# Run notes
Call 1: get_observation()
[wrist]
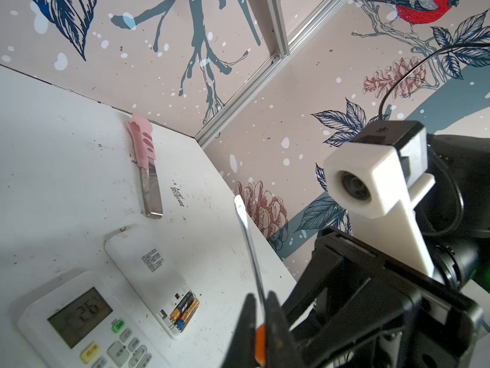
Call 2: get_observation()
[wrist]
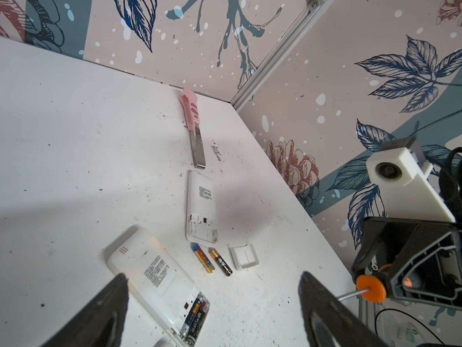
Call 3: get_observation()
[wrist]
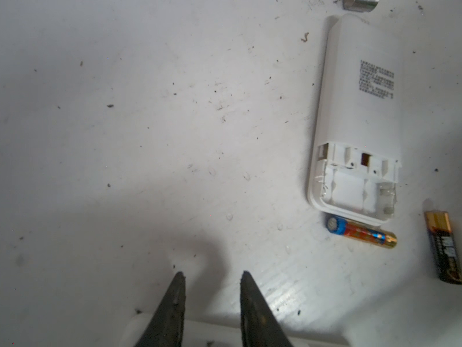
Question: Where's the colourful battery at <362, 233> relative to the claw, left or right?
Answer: right

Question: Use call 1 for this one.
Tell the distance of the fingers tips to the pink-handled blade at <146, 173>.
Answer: about 33.5 cm

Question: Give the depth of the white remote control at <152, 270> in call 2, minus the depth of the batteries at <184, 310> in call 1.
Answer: -3.4 cm

